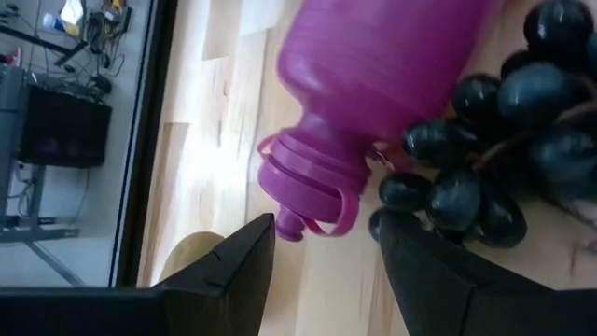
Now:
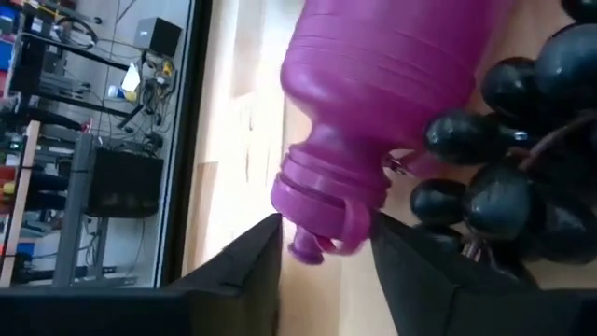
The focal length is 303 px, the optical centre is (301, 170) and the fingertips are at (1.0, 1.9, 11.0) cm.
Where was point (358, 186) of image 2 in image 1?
[343, 174]
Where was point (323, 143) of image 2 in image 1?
[313, 131]
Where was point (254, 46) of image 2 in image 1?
[234, 3]
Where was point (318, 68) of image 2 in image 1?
[317, 60]
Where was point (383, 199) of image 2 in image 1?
[363, 186]
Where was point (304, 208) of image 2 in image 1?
[292, 191]
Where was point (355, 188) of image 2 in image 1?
[341, 175]
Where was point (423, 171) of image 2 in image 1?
[399, 164]
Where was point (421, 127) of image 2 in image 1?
[402, 130]
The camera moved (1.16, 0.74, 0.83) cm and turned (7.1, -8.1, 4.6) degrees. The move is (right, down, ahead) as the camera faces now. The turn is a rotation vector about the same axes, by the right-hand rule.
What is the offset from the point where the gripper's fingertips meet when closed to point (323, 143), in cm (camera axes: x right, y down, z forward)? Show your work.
In image 1: (313, 131)
Lens distortion: small
Without the rotation = (313, 131) rotated by (-7.1, 8.1, -4.6) degrees = (354, 166)
Disparity in x = 354 − 323 = 31 px
Pixels from centre = 354 − 301 = 53 px
Depth = (focal length × move right − pixels from centre × move ahead) ÷ disparity = (303 × 1.16 − 53 × 0.83) ÷ 31 = (351.48 − 43.99) ÷ 31 = 307.49 ÷ 31 = 9.9 cm
Right of the camera = (x − centre x) × depth ÷ focal length = (323 − 301) × 9.9 ÷ 303 = 0.7 cm
Down from the camera = (y − centre y) × depth ÷ focal length = (143 − 170) × 9.9 ÷ 303 = -0.9 cm
From the fingertips = (right, down, depth) − fingertips = (0.7, -0.9, 9.9) − (1.0, 1.9, 11.0) = (-0.3, -2.8, -1.1) cm
Would the fingertips close on that exact spot? no
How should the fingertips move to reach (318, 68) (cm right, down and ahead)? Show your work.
In image 1: (317, 60)
Lens distortion: small
Without the rotation = (317, 60) rotated by (-7.1, 8.1, -4.6) degrees = (352, 97)
Disparity in x = 352 − 318 = 34 px
Pixels from centre = 352 − 301 = 51 px
Depth = (focal length × move right − pixels from centre × move ahead) ÷ disparity = (303 × 1.16 − 51 × 0.83) ÷ 34 = (351.48 − 42.33) ÷ 34 = 309.15 ÷ 34 = 9.1 cm
Right of the camera = (x − centre x) × depth ÷ focal length = (318 − 301) × 9.1 ÷ 303 = 0.5 cm
Down from the camera = (y − centre y) × depth ÷ focal length = (68 − 170) × 9.1 ÷ 303 = -3.1 cm
From the fingertips = (right, down, depth) − fingertips = (0.5, -3.1, 9.1) − (1.0, 1.9, 11.0) = (-0.5, -5.0, -1.9) cm
Would the fingertips close on that exact spot? no
